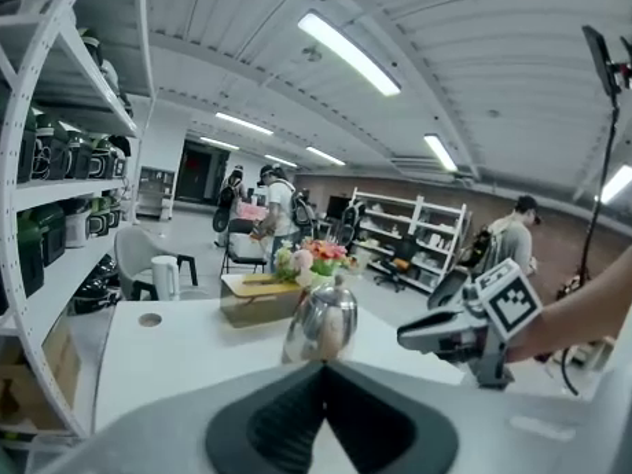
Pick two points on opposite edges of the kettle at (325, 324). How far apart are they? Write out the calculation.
Real size ≈ 13.5 cm
Edges: (294, 312), (354, 336)
Size in the image = √((354 - 294)² + (336 - 312)²) = 65 px
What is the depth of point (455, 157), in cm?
338.7
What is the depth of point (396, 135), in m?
3.48
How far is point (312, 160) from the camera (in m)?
5.36
